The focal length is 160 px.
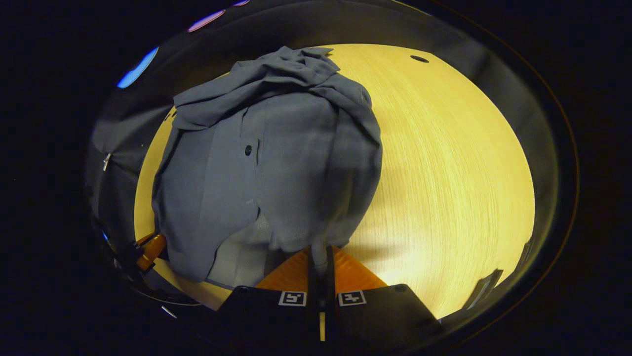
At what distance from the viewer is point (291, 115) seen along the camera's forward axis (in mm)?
193

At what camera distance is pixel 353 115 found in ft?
0.536

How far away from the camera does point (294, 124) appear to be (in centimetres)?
18.6

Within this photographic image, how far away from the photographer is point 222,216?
160 millimetres

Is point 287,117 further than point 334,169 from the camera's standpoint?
Yes

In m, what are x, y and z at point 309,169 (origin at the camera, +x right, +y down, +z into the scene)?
(-0.008, -0.014, 0.156)

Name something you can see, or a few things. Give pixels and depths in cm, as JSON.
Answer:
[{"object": "garment", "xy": [276, 163], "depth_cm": 16.6}]

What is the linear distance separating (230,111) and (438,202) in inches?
13.12

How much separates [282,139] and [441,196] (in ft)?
0.641

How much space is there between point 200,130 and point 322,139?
25.9 cm

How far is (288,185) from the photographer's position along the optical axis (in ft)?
0.502

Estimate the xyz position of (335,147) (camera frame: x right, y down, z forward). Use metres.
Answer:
(0.019, -0.041, 0.162)

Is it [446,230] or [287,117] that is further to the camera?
[287,117]

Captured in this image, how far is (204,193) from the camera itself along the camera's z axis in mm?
180

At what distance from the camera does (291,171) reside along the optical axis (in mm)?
158

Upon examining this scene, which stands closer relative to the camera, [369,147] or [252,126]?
[369,147]

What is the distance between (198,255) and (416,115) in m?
0.371

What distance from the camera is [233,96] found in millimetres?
195
